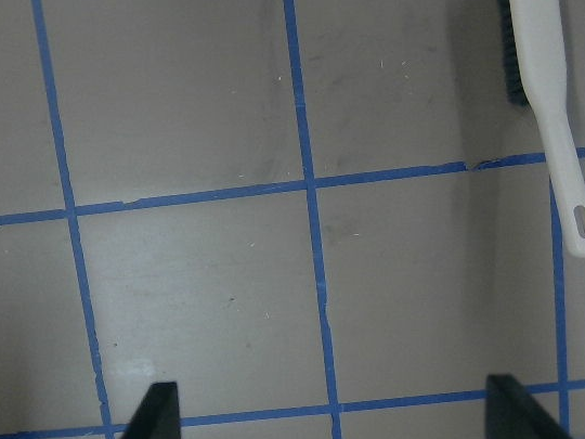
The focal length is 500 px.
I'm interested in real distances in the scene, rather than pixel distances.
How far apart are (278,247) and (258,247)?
0.02m

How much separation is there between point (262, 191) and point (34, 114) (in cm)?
23.9

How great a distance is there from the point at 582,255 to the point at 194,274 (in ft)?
1.16

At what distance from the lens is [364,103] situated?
1.592 feet

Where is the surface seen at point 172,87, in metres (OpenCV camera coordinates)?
(-0.117, -0.129, 0.488)

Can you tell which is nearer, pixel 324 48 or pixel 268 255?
pixel 324 48

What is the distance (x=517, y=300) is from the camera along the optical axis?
510mm

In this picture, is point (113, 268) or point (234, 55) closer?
point (234, 55)

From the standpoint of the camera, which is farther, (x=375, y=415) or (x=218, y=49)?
(x=375, y=415)

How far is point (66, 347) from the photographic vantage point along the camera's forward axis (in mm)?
532

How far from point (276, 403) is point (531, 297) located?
284 millimetres

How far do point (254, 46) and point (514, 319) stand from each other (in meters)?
0.38

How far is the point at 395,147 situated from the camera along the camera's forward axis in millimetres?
491

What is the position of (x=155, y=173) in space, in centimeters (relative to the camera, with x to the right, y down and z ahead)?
(-13.7, -4.6, 50.1)

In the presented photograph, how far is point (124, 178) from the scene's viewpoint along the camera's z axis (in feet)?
1.65

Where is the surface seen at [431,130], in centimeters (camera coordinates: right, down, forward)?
(13.5, -8.6, 48.7)

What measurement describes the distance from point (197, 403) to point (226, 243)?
6.96 inches

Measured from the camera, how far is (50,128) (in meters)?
0.50

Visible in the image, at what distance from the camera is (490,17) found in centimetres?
47.0

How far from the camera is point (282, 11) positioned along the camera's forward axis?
47.4 cm

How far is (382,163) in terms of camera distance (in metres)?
0.49
